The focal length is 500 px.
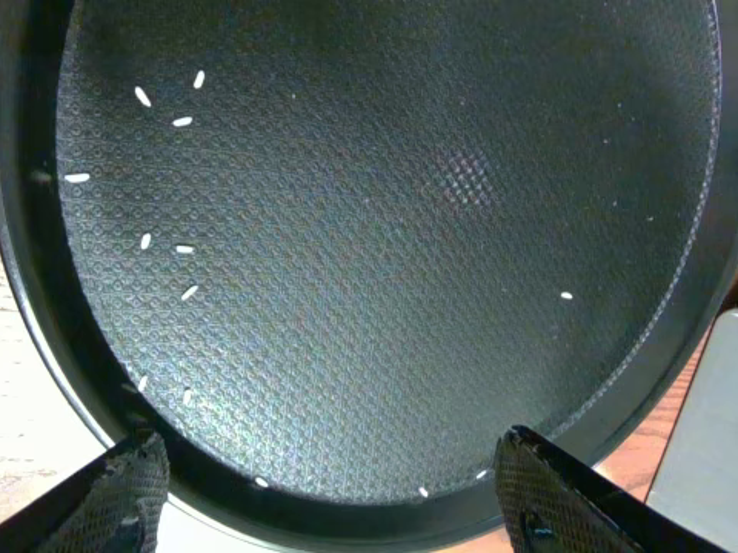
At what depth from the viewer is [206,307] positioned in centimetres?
18.9

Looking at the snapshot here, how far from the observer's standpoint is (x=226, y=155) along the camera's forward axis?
0.584 ft

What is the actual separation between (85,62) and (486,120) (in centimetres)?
15.8

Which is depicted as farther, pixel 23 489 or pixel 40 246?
pixel 23 489

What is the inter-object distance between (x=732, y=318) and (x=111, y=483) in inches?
14.75

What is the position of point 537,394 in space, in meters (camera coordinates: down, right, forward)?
(0.064, 0.091, 0.280)

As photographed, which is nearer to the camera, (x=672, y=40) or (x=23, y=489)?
(x=23, y=489)

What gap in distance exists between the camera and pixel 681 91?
10.57 inches

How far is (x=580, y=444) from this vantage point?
0.976ft

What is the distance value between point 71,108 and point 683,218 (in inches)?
12.13

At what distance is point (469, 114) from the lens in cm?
21.8

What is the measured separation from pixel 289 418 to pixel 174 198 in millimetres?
106

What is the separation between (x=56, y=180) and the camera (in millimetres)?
155

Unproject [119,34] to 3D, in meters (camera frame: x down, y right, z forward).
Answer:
(-0.078, -0.080, 0.154)

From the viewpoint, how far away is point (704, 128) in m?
0.283

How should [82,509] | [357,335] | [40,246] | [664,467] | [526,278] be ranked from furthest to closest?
[664,467]
[526,278]
[357,335]
[40,246]
[82,509]

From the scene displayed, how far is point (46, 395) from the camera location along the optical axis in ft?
0.574

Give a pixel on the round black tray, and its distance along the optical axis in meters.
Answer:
(39,307), 0.149 meters
